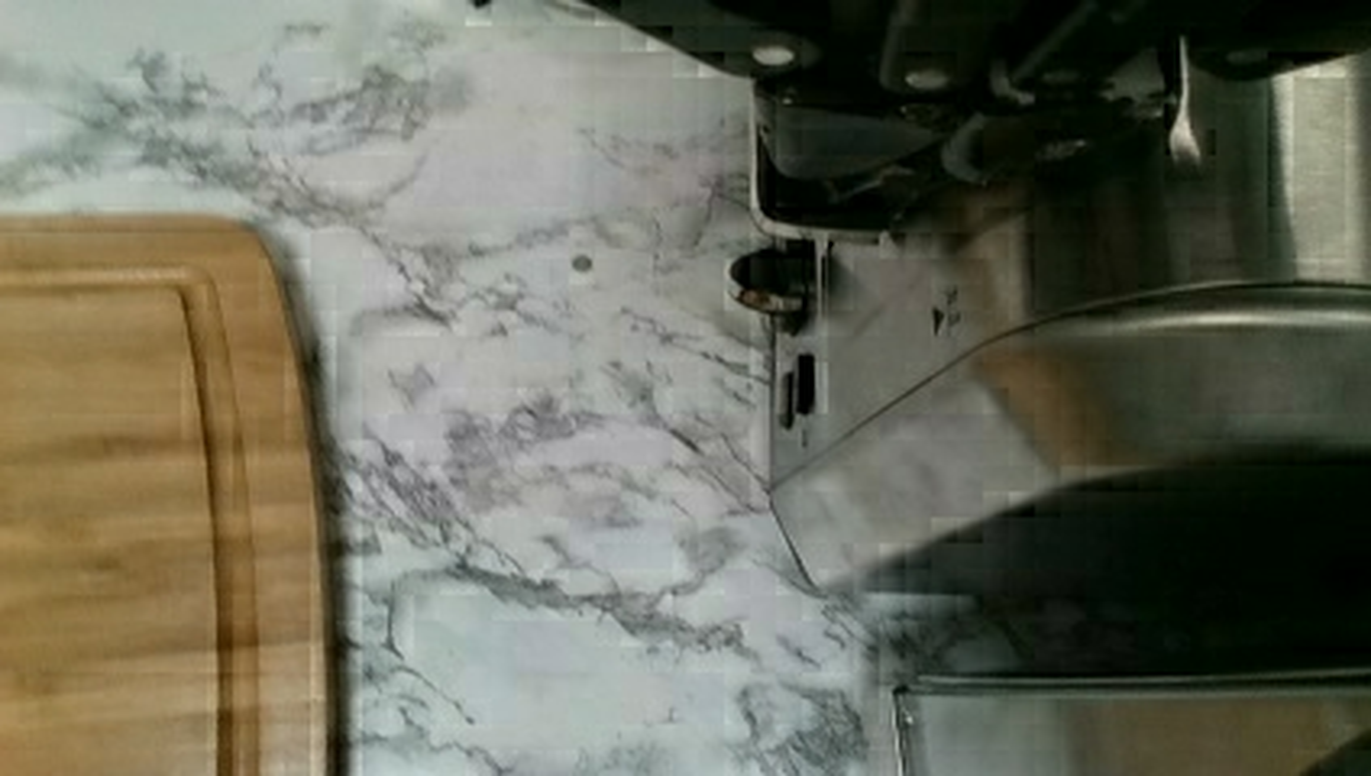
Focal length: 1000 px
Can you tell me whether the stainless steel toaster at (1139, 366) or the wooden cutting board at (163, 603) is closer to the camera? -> the stainless steel toaster
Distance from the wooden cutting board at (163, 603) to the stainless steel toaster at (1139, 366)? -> about 23 centimeters
